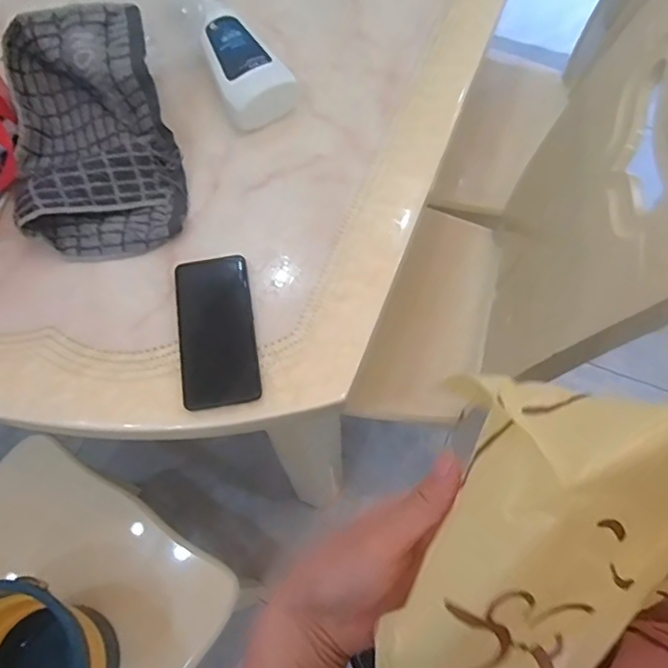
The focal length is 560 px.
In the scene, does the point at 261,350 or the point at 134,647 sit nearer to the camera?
the point at 261,350

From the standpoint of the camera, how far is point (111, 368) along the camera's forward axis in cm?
56.6

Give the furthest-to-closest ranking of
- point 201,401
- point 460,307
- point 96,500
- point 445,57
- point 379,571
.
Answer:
1. point 460,307
2. point 96,500
3. point 445,57
4. point 201,401
5. point 379,571

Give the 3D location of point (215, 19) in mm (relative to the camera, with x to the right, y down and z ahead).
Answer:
(-150, -398, 723)

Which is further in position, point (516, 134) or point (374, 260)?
point (516, 134)

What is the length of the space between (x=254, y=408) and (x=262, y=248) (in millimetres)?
184

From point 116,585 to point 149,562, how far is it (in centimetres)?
5.8

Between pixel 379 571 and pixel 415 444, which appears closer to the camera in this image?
pixel 379 571

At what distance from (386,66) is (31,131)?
0.453 m

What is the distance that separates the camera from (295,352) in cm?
56.6

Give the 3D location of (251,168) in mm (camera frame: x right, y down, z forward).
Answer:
(-99, -197, 677)

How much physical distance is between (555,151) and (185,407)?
0.777 meters

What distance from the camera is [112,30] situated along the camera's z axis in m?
0.657

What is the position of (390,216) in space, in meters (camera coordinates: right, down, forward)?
(0.063, -0.131, 0.634)

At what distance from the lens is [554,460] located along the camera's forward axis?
0.196 meters

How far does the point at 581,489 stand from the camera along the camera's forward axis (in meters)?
0.190

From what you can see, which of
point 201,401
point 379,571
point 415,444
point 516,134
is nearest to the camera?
point 379,571

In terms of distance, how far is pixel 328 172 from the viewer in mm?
672

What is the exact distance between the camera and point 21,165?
0.653 meters

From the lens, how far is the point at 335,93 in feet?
2.393

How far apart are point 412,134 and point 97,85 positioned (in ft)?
1.223

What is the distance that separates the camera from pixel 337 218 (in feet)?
2.102

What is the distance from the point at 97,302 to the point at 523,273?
61.8 centimetres
